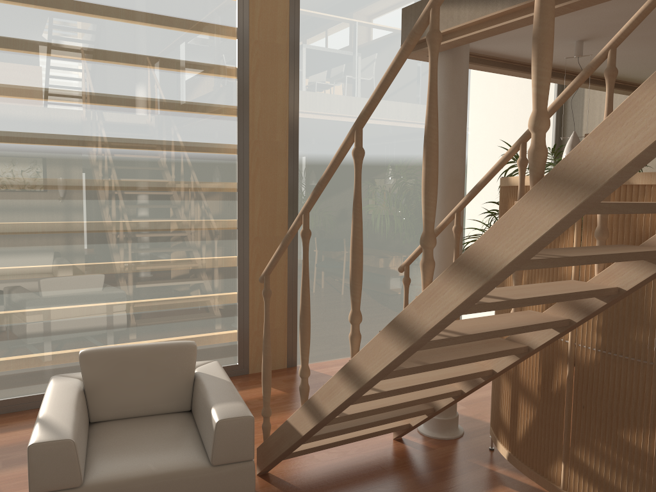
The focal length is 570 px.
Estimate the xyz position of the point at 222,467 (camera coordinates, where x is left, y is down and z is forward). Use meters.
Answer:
(0.45, 0.95, 2.44)

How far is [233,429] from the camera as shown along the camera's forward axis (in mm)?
2431

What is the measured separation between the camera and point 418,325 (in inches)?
73.7

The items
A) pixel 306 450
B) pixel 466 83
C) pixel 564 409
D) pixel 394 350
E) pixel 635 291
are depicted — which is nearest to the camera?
pixel 394 350

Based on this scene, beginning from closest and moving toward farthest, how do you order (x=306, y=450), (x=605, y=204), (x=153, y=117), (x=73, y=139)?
(x=605, y=204) < (x=306, y=450) < (x=73, y=139) < (x=153, y=117)

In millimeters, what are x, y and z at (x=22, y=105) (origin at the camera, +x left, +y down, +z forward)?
(2045, -942, 3806)

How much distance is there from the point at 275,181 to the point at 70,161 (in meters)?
1.59

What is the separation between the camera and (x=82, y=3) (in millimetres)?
3937

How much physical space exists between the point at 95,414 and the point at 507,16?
289 cm

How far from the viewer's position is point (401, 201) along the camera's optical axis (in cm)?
552

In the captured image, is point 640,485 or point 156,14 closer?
point 640,485

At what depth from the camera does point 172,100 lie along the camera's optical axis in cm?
430

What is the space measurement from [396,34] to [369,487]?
403 cm

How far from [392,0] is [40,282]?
3.85 metres

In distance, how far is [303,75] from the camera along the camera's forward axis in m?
4.86

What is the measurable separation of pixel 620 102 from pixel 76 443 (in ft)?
19.6

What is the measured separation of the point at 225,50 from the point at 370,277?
2.39 meters

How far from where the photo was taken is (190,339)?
14.9ft

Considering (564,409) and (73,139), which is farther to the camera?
(73,139)

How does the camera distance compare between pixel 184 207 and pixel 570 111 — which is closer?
pixel 184 207

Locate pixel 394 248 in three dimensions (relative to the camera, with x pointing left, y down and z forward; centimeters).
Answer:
(-64, 2, 552)

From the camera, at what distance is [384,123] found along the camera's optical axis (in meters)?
5.34

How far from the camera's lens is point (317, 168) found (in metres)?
5.01
